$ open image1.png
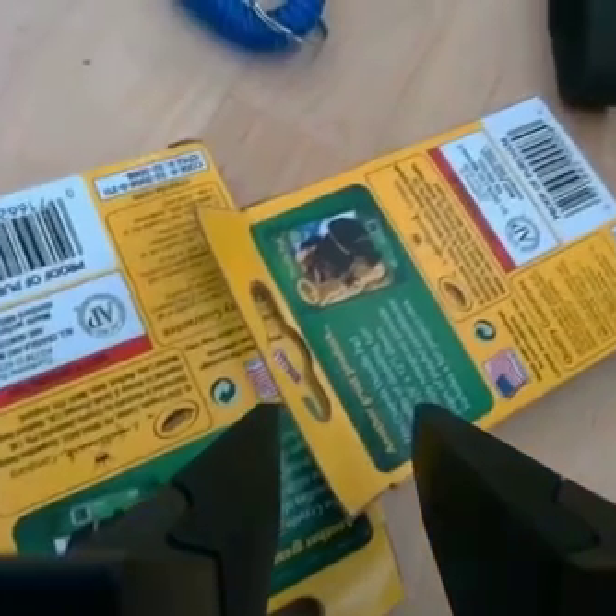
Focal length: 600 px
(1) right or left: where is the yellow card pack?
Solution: Right
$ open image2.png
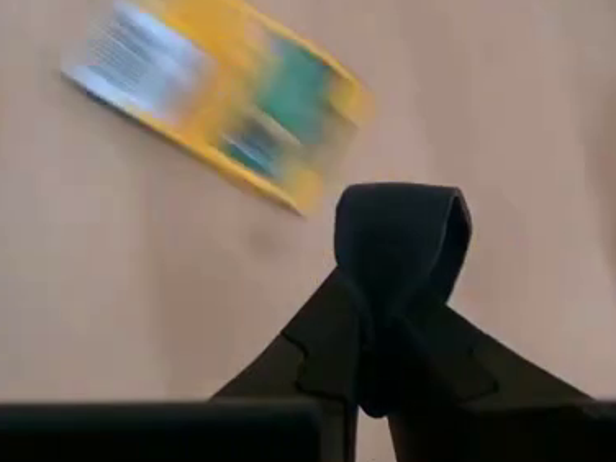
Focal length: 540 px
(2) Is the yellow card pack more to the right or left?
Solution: Left
